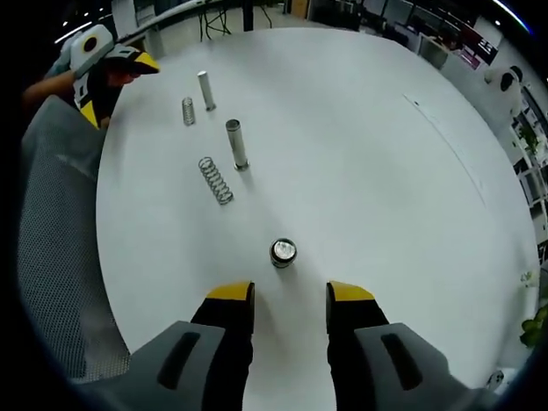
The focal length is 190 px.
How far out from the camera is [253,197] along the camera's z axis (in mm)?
172

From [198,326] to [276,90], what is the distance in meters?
0.29

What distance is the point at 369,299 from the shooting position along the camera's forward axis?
78 millimetres

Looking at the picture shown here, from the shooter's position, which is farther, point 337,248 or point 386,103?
point 386,103

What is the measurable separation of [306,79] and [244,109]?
0.425 feet

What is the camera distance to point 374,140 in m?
0.20

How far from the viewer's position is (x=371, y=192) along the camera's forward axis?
176 mm

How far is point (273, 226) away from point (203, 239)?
2.53 inches

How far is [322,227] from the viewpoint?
0.530 feet

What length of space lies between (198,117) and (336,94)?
209 millimetres

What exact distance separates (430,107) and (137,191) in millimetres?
567

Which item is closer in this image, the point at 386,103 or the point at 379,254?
the point at 379,254

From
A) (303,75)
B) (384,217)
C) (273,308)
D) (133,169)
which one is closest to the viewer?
(273,308)

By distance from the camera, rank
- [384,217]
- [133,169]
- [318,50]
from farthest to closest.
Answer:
[318,50] → [133,169] → [384,217]

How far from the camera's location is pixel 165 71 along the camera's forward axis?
0.969 feet

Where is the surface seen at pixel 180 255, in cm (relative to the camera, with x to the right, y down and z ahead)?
(-8.5, 4.6, 15.0)

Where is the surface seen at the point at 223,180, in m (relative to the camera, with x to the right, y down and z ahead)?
(-0.049, -0.024, 0.173)

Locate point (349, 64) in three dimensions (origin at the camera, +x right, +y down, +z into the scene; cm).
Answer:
(16.2, -31.4, 30.1)

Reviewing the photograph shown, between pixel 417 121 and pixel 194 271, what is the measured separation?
39.8 cm

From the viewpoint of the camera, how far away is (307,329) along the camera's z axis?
0.13 metres

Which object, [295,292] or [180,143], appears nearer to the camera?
[295,292]

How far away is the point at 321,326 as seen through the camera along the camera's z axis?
128 millimetres

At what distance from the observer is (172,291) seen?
0.448 ft
